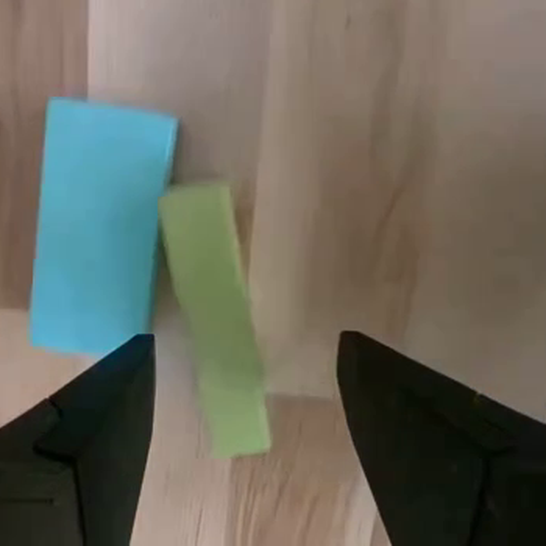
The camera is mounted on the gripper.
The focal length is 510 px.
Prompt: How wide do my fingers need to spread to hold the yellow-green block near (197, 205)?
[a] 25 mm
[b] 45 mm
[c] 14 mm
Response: c

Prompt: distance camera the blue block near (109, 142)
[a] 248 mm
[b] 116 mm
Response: b

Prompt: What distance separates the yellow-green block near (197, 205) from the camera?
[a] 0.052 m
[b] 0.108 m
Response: b

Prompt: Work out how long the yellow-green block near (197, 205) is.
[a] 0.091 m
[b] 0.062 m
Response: b

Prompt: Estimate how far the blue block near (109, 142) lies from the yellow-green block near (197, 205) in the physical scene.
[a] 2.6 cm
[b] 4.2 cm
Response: a

